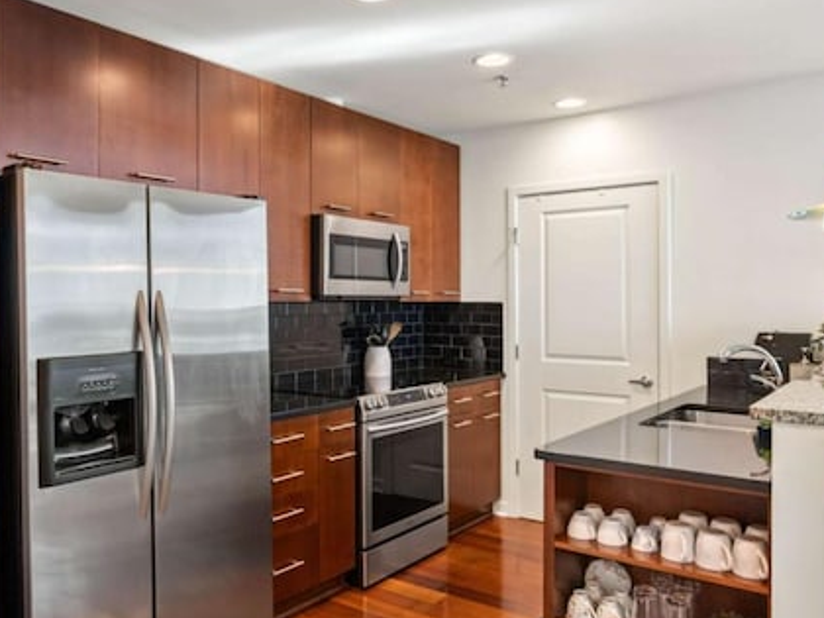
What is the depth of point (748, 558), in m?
1.933
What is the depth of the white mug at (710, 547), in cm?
200.0
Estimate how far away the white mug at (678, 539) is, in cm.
206.4
